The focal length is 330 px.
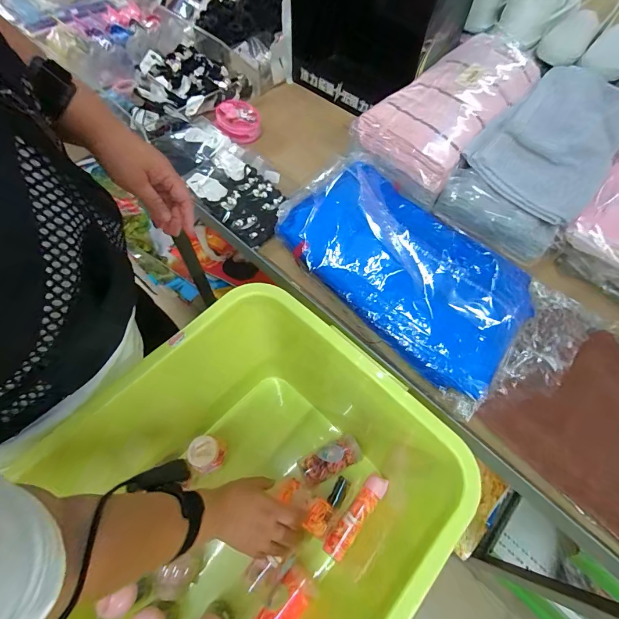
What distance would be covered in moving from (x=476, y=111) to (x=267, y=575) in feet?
2.66

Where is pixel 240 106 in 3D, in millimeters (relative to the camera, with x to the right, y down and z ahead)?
(-136, -402, 675)

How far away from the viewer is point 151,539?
34.5 centimetres

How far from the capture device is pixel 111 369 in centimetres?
43.7

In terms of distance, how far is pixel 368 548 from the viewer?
1.749ft

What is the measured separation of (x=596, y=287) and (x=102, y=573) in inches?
28.47

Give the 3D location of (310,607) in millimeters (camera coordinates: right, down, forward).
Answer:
(2, 476, 521)

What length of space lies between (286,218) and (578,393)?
45.2cm

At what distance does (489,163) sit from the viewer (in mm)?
511

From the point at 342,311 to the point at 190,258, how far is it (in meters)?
0.45

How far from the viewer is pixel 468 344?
407 millimetres

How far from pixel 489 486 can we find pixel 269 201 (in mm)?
851

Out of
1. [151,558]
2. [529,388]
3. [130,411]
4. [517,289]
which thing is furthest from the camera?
[130,411]

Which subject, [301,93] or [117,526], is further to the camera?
[301,93]

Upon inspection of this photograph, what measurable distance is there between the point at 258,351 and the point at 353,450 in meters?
0.25

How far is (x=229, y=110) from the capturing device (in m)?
0.67

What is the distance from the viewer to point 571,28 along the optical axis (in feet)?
2.12

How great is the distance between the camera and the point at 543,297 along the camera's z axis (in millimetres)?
484

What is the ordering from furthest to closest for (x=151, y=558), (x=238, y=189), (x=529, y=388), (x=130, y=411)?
(x=238, y=189), (x=130, y=411), (x=529, y=388), (x=151, y=558)

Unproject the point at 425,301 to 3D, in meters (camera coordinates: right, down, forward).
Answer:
(0.150, -0.010, 0.432)

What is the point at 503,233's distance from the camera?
0.49 meters

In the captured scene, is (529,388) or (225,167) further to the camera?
(225,167)

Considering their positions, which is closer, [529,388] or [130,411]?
[529,388]
